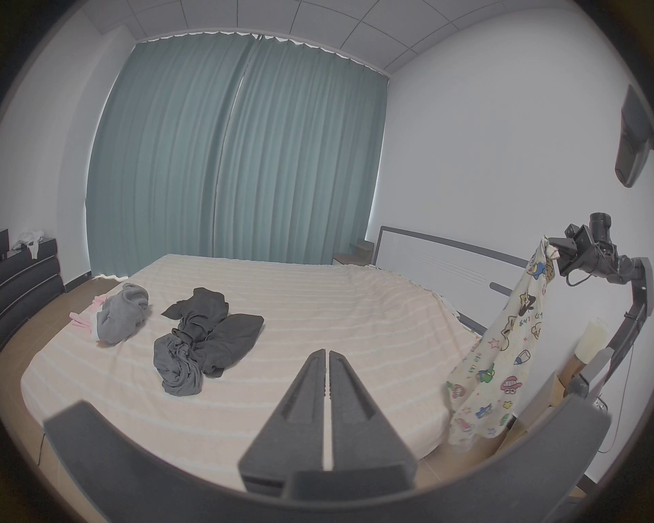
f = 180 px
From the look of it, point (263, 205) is 5.4 ft from the camera.
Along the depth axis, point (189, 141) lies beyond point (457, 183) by 0.7 ft.
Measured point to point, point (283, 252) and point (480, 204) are 5.7 ft apart.
